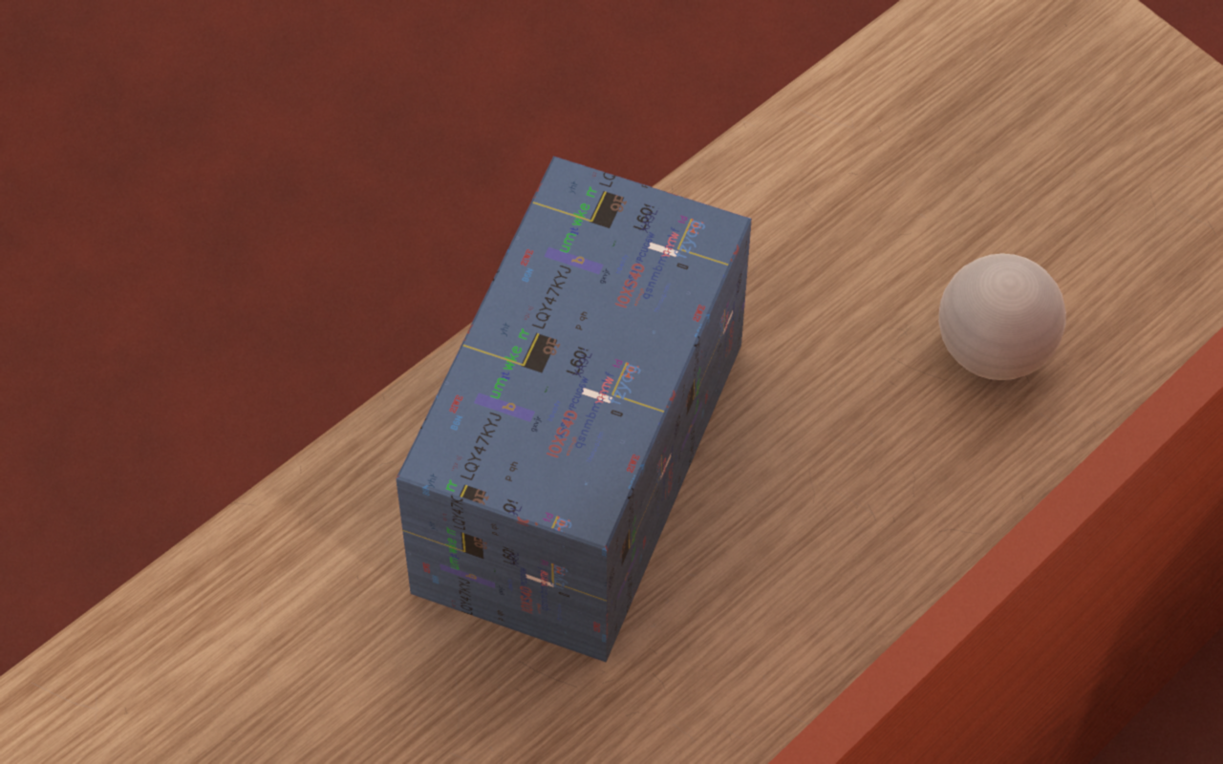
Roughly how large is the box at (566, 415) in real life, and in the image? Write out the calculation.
Actual span ~ 14.0 cm
Edges: (480, 618), (662, 191)
Span in the image = sqrt((662 - 480)**2 + (618 - 191)**2) = 464 px
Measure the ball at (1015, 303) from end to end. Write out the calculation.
Actual span ~ 3.9 cm
Edges: (957, 361), (1047, 272)
Span in the image = sqrt((1047 - 957)**2 + (361 - 272)**2) = 127 px
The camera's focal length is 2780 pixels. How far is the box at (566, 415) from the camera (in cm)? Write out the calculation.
Distance from the camera = focal length * actual span / span in the image = 2780 * 14.0 / 464 = 83.9 cm
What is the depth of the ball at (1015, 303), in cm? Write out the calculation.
Distance from the camera = focal length * actual span / span in the image = 2780 * 3.9 / 127 = 85.4 cm
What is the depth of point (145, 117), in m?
1.92
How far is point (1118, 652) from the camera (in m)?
0.74
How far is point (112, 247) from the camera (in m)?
1.86
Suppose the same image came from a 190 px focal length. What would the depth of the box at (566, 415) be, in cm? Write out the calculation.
Distance from the camera = focal length * actual span / span in the image = 190 * 14.0 / 464 = 5.7 cm
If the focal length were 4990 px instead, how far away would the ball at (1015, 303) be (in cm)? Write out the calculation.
Distance from the camera = focal length * actual span / span in the image = 4990 * 3.9 / 127 = 153.2 cm
